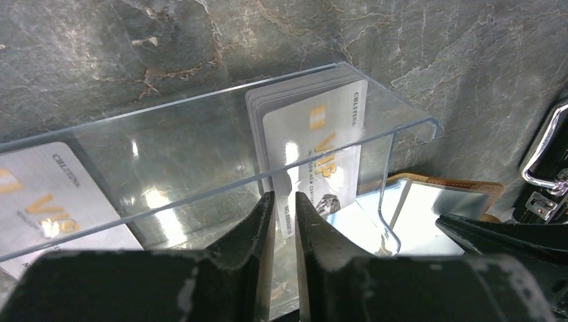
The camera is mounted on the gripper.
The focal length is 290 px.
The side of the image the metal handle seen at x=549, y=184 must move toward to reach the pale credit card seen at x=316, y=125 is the left.
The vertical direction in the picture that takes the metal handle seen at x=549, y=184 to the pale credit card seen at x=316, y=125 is up.
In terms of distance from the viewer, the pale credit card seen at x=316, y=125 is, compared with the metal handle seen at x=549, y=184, closer.
